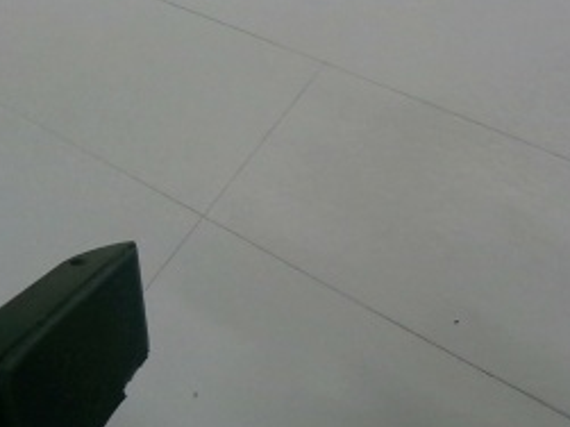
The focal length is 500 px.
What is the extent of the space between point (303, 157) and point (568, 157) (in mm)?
109

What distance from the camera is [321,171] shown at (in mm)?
207

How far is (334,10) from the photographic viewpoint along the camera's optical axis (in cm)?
25.0

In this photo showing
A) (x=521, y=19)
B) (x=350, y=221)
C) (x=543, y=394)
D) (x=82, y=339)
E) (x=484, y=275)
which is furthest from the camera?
(x=521, y=19)

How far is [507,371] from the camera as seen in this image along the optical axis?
0.515 ft

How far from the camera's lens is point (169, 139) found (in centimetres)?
22.8

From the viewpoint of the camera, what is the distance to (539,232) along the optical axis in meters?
0.177

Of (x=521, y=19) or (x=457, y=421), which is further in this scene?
(x=521, y=19)

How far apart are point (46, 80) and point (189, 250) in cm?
12.8

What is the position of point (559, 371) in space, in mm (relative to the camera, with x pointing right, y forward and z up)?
(92, 154, -53)

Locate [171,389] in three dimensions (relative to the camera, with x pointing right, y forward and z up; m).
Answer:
(-0.039, 0.176, -0.062)

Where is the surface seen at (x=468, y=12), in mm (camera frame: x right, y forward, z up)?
(89, 235, 97)

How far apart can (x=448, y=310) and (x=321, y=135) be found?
92mm

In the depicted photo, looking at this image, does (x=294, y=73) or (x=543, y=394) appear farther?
(x=294, y=73)

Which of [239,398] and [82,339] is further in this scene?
[239,398]

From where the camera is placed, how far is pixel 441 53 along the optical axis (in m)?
0.225

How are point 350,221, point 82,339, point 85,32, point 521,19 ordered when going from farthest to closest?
point 85,32
point 521,19
point 350,221
point 82,339

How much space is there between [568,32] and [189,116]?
0.179m

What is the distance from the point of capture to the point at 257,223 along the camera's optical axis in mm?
200

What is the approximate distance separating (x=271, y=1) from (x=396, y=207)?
137 mm

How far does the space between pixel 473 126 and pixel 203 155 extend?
117 mm

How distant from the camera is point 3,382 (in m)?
0.060

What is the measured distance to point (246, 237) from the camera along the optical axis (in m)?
0.198
